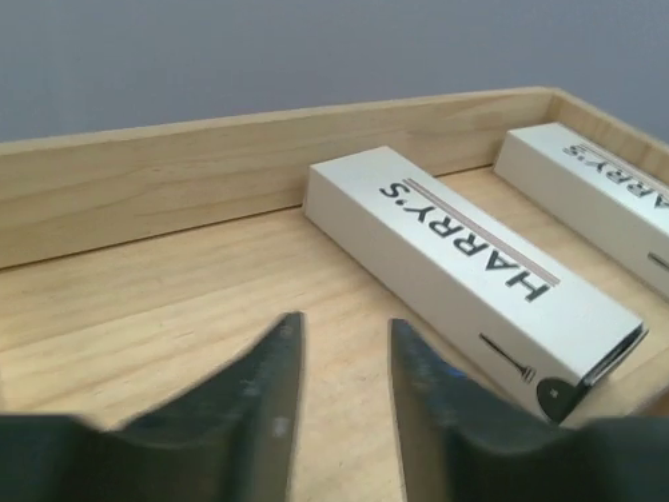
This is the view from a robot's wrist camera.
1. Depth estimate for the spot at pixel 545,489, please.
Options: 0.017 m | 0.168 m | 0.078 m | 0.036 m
0.036 m
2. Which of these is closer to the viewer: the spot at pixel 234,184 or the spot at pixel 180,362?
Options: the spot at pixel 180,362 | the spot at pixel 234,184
the spot at pixel 180,362
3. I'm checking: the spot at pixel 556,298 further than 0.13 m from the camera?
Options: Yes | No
Yes
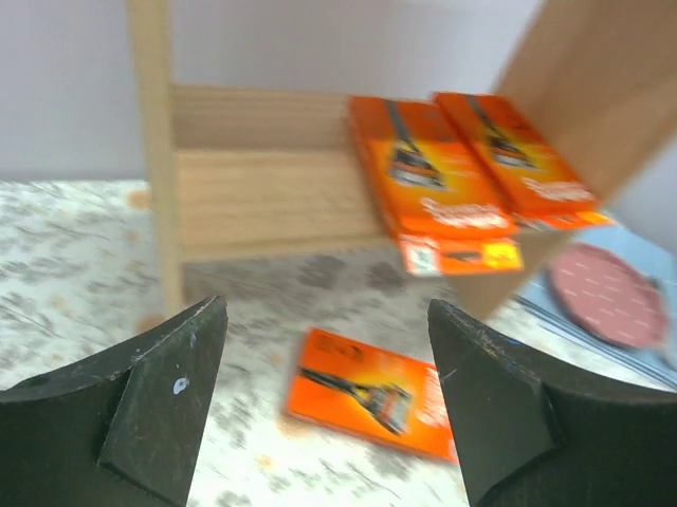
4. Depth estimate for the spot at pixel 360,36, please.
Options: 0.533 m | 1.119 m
0.533 m
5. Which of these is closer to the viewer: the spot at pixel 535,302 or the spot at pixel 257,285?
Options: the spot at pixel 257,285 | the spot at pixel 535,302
the spot at pixel 257,285
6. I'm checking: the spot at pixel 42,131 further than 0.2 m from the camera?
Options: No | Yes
Yes
